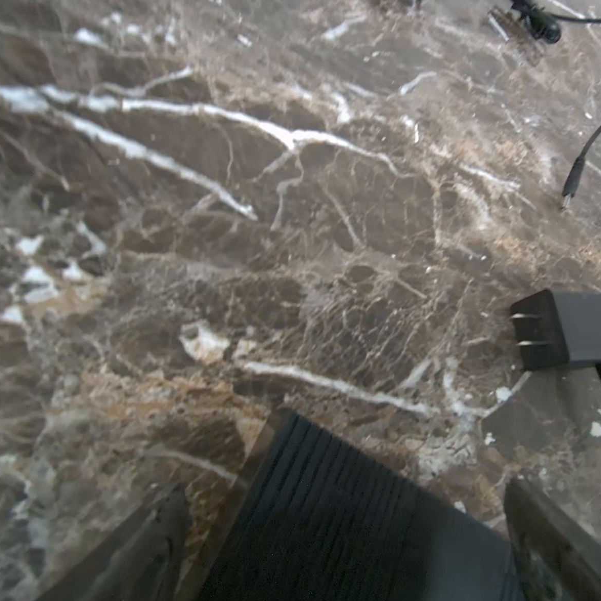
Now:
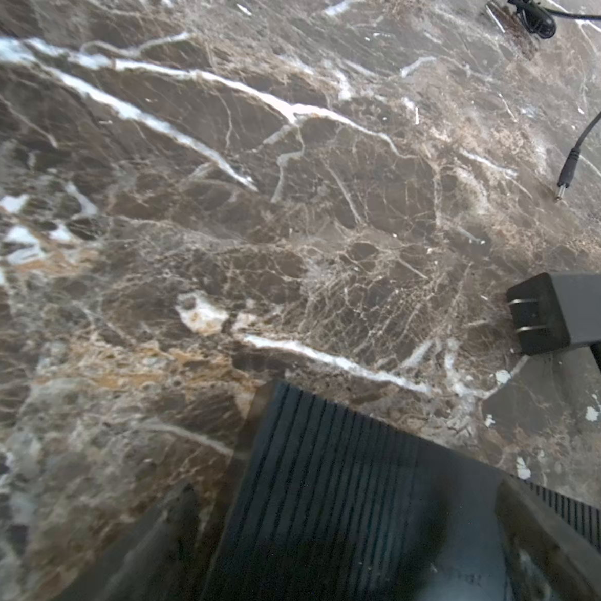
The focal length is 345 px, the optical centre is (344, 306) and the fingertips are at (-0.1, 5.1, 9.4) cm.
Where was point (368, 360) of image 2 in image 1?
[365, 382]
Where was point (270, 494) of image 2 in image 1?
[267, 520]
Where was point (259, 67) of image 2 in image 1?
[259, 97]
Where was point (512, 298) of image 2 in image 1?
[514, 313]
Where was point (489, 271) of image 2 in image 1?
[490, 287]
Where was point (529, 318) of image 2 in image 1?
[530, 333]
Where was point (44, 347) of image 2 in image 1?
[58, 381]
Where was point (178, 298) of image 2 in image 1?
[182, 328]
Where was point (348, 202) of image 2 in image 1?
[346, 225]
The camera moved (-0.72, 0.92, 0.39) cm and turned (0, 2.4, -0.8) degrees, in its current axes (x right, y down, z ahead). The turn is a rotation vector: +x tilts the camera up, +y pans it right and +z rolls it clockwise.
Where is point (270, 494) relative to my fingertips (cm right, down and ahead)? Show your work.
Match in image 1: (267, 520)
Lens distortion: small, but non-square pixels can throw off triangulation
Depth by eye ~ 8.8 cm
Right of the camera ~ -1.9 cm
Down from the camera ~ 4.5 cm
Offset = (right, down, depth) - fingertips = (-1.9, 4.5, 8.8) - (-0.1, 5.1, 9.4) = (-1.8, -0.6, -0.6) cm
Would closing now pinch that exact spot? yes
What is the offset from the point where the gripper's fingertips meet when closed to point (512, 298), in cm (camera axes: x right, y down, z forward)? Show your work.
Match in image 1: (514, 313)
Lens distortion: small
With the camera's turn undone = (514, 313) rotated by (0, -2.4, 0.8) degrees = (496, 315)
Shift in y = 315 - 298 = 17 px
Pixels from centre = 315 - 306 = 9 px
Depth = (focal length * move down - pixels from centre * move ahead) / shift = (345 * 0.92 - 9 * 0.39) / 17 = (317.4 - 3.51) / 17 = 313.89 / 17 = 18.5 cm
Right of the camera = (x - centre x) * depth / focal length = (512 - 344) * 18.5 / 345 = 9.0 cm
Down from the camera = (y - centre y) * depth / focal length = (298 - 306) * 18.5 / 345 = -0.4 cm
Offset = (right, down, depth) - fingertips = (9.0, -0.4, 18.5) - (-0.1, 5.1, 9.4) = (9.1, -5.5, 9.1) cm
Would closing now pinch that exact spot? no
